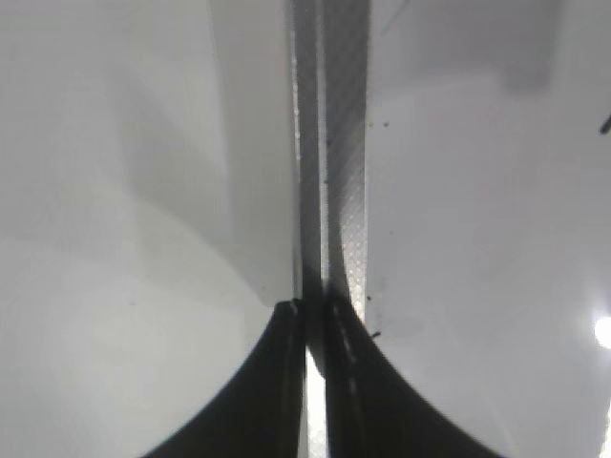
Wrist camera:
How far from the tips of my gripper is the grey frame strip @ (329, 144), in inches? A rough figure will do. Format: JSON
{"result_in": 2}
